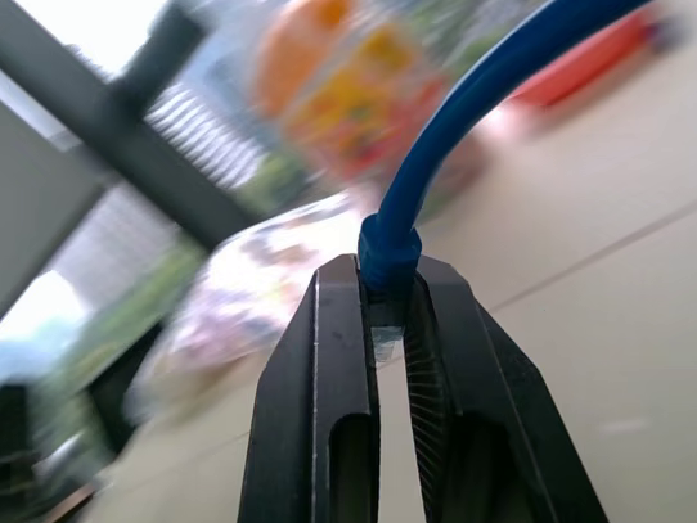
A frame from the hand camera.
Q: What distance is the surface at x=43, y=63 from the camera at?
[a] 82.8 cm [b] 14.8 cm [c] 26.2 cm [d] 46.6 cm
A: [a]
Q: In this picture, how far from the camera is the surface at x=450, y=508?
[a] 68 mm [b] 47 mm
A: [a]
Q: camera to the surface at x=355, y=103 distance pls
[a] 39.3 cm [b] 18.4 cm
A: [a]
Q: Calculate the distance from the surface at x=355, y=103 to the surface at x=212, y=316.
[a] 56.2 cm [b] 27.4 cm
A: [b]
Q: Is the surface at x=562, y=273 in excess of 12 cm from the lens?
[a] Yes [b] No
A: [a]
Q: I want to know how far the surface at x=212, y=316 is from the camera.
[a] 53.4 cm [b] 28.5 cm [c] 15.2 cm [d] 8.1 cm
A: [a]
